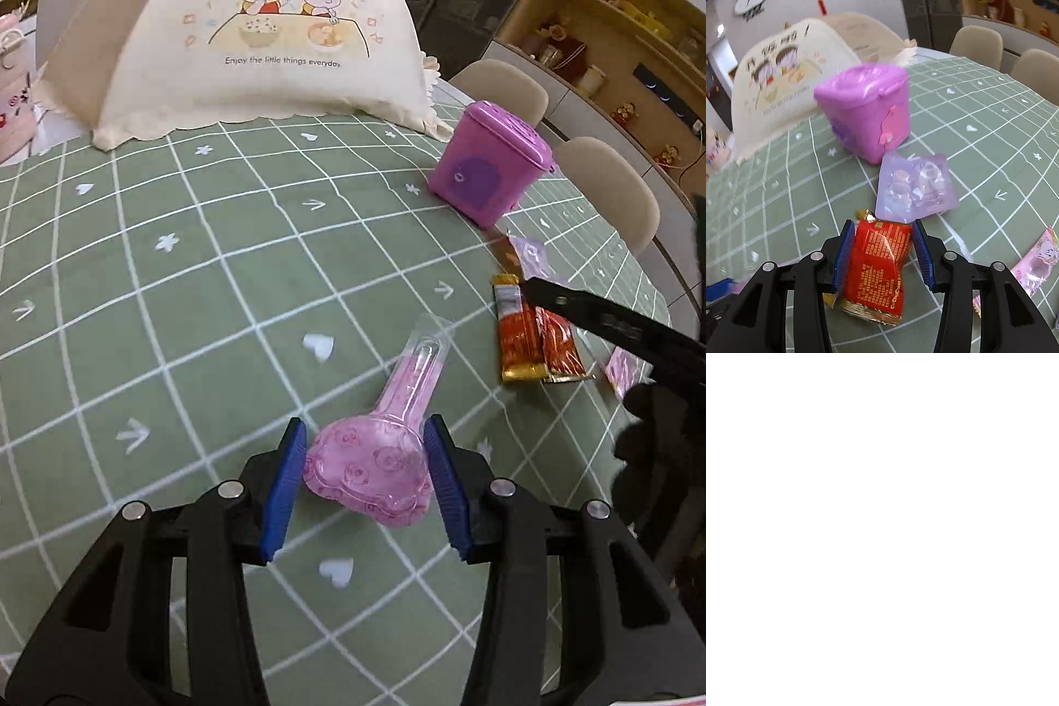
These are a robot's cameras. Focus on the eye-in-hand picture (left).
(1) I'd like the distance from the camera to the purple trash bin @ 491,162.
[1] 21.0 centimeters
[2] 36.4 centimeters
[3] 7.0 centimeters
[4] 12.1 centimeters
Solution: 1
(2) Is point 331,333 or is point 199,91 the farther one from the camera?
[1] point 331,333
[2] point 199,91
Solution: 2
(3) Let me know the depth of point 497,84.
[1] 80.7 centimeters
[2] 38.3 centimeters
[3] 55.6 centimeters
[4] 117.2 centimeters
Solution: 1
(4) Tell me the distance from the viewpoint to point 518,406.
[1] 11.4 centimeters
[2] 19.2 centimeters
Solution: 2
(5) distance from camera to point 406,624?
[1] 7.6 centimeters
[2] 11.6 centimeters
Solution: 2
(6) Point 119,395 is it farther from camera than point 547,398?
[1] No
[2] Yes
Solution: 1
